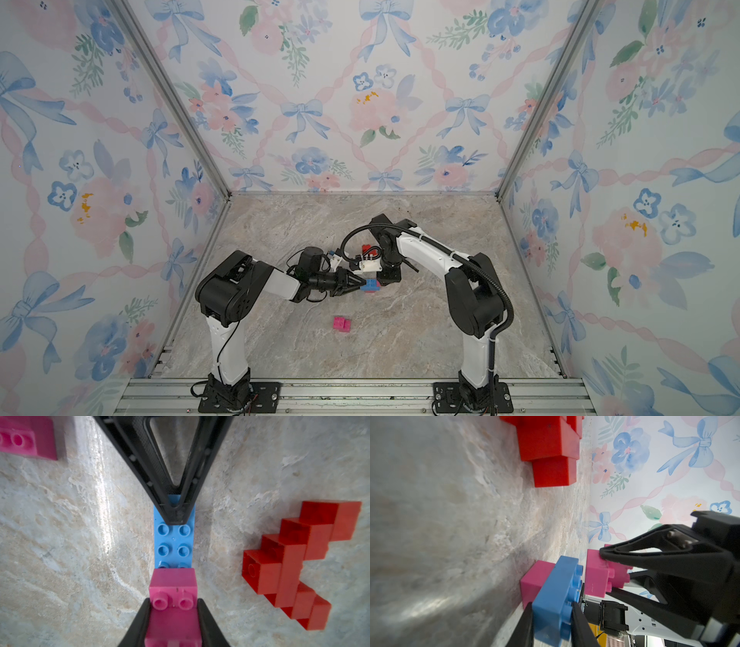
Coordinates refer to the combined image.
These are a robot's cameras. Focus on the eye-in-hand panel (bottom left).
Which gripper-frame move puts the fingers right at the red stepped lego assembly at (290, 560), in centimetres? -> right 10.3, up 1.3, forward 3.3
